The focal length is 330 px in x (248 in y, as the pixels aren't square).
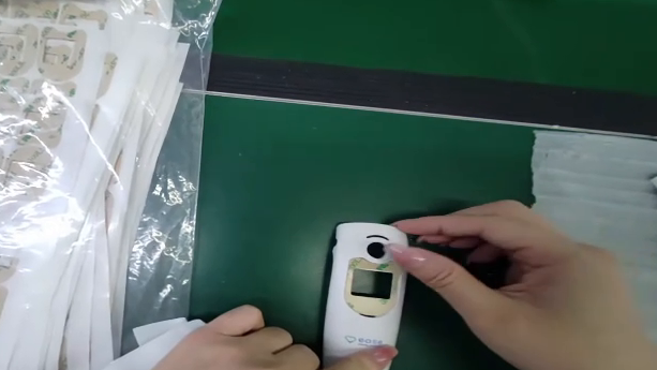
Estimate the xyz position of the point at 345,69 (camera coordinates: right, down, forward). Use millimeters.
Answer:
(8, -101, 250)

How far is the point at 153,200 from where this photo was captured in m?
0.196

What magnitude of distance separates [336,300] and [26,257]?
184 millimetres

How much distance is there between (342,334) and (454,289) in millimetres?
67

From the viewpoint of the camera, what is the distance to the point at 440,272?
191 millimetres

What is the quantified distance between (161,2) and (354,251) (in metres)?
0.237

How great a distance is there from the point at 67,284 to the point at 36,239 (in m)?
0.040

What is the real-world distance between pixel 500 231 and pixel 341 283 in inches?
3.37

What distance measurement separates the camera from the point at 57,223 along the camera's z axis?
154 millimetres

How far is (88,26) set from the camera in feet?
0.594

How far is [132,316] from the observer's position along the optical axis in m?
0.174

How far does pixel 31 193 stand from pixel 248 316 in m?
0.153

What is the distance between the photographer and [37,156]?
0.158 metres

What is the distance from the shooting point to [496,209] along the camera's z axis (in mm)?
220

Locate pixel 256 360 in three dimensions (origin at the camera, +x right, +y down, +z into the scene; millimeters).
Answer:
(-29, 102, 136)

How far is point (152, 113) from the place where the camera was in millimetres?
199

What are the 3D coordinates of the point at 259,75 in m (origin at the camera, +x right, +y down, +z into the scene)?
(-0.047, -0.098, 0.232)

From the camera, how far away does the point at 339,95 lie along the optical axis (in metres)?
0.244
